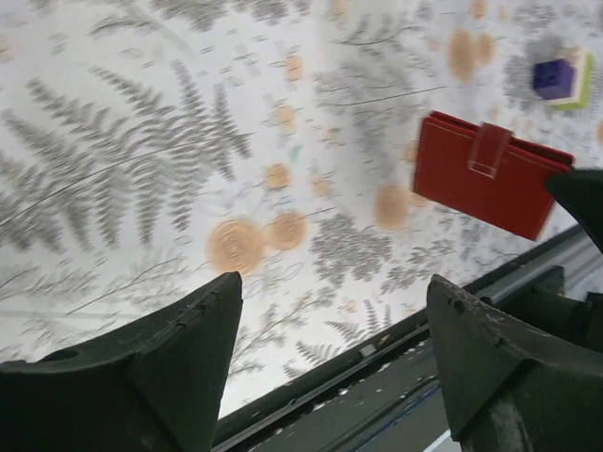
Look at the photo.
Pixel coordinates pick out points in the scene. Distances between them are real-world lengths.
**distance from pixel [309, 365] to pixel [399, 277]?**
roughly 11.6 cm

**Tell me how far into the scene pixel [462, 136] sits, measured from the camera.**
roughly 25.9 cm

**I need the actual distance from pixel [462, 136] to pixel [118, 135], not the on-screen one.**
roughly 20.8 cm

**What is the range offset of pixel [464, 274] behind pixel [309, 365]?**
roughly 10.3 cm

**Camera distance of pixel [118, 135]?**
roughly 23.2 cm

